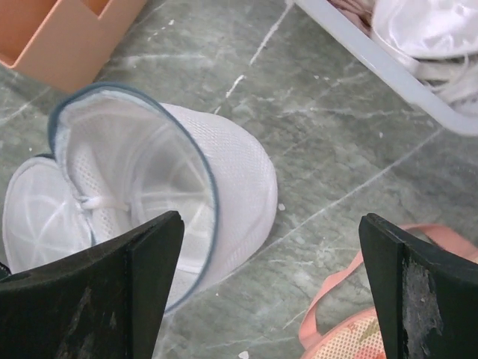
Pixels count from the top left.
Question: fingertips—the bag at (352, 342) distance (meters)?
Answer: The fingertips are 0.207 metres from the bag at (352, 342).

